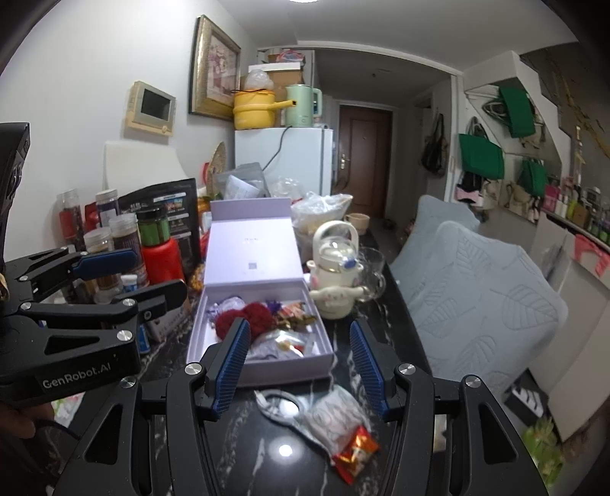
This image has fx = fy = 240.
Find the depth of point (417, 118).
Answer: The depth is 2488mm.
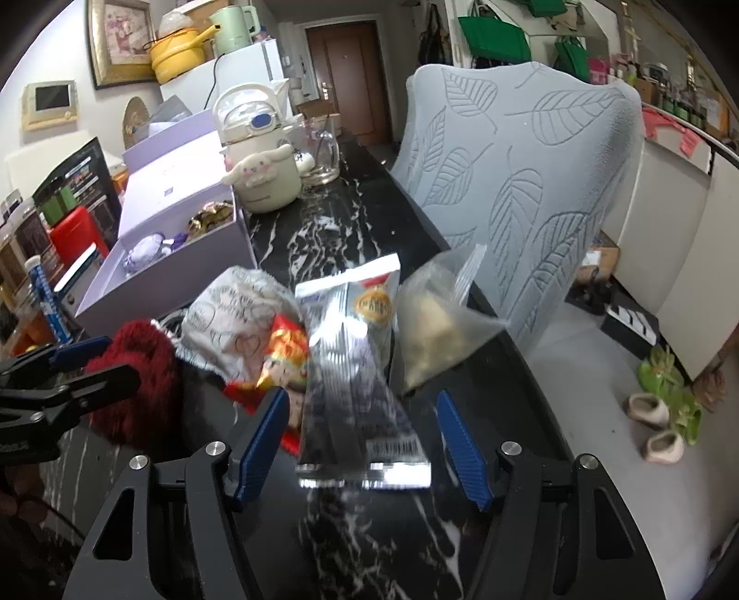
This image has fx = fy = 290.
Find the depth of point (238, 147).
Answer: The depth is 296mm.
